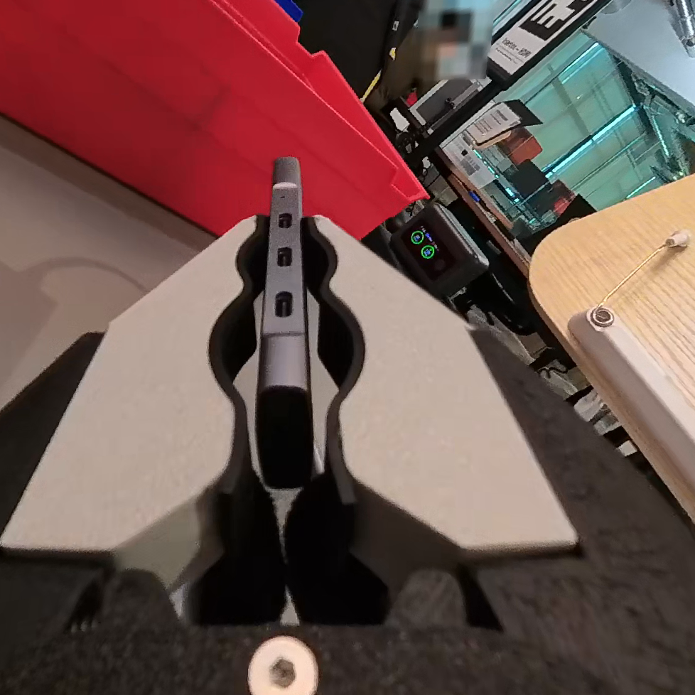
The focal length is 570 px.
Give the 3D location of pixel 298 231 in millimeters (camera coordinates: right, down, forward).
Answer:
(-12, -27, 126)

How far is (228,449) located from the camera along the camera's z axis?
0.076 metres

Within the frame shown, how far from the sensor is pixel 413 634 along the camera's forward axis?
5.7cm

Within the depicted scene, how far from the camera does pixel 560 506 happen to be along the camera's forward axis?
0.241 ft

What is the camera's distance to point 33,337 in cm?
18.1

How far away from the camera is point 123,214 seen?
26.7 cm

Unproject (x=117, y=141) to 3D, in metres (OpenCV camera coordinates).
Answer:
(-0.113, -0.102, 0.258)

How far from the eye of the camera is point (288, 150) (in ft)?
0.953

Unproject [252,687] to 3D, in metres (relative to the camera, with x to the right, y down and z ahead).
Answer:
(-0.009, 0.029, 0.053)

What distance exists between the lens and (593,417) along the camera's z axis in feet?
8.587

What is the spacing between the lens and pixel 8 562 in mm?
62

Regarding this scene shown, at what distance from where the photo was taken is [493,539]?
6.9 centimetres
